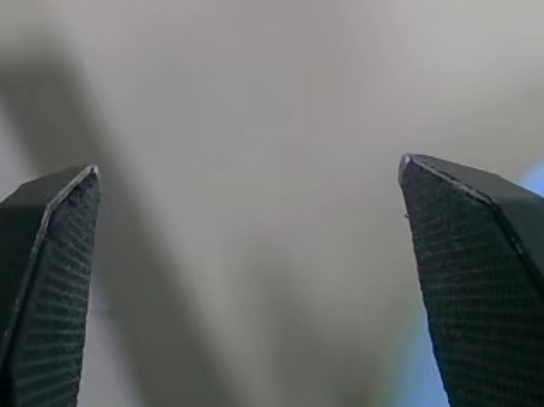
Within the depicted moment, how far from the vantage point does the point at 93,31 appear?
193 millimetres

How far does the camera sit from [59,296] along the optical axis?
7.5cm

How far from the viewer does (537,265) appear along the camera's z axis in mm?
72

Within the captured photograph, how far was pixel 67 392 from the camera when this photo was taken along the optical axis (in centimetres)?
7.8

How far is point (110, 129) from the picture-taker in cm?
18.5

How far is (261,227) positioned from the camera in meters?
0.188

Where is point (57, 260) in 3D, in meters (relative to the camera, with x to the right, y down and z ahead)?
(-0.024, 0.006, 0.075)

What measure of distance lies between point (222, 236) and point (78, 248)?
0.331 feet

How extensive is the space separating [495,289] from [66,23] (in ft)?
0.505

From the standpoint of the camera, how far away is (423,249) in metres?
0.101

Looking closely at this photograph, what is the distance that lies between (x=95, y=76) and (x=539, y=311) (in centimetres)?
14.9

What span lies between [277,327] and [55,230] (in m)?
0.112

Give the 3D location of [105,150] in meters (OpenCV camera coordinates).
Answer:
(-0.046, -0.015, 0.183)

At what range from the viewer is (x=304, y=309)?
0.600 feet

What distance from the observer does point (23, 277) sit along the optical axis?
2.61 inches

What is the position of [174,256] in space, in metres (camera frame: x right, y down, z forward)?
(-0.026, 0.014, 0.180)

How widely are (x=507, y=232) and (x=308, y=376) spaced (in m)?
0.110
